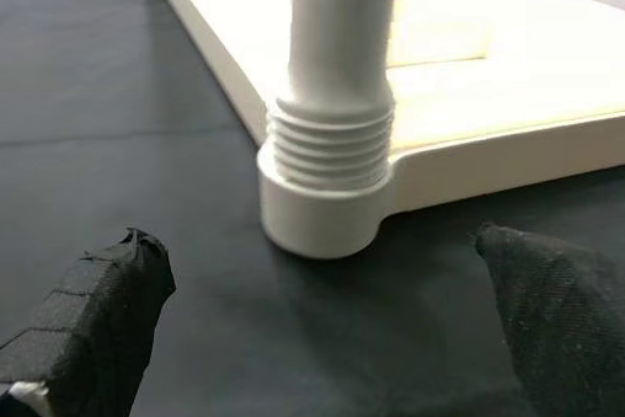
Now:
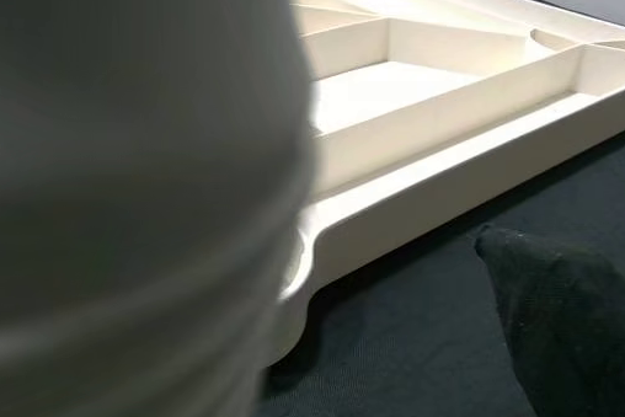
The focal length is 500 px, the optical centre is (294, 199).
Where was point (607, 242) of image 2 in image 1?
[607, 218]
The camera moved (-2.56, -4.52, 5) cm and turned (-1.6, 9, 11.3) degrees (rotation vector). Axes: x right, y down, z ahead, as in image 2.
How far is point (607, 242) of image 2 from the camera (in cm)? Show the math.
Same point in image 1: (607, 218)
Lens distortion: small
Without the rotation = (607, 218) rotated by (1.6, -9, -11.3) degrees = (504, 154)
Shift in x = 504 − 607 = -103 px
Pixels from centre = 504 − 294 = 210 px
Depth = (focal length × move right − pixels from centre × move ahead) ÷ shift = (500 × (-2.56) − 210 × 5) ÷ (-103) = (-1280 − 1050) ÷ (-103) = -2330 ÷ (-103) = 22.6 cm
